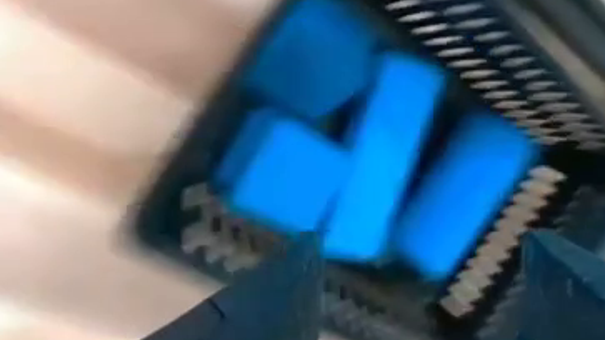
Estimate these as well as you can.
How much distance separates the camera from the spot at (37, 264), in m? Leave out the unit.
0.189
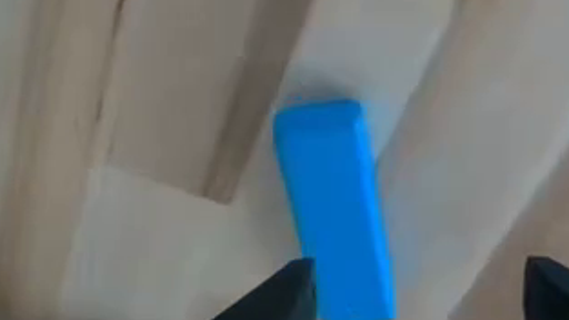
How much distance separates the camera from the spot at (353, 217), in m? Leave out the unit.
0.169
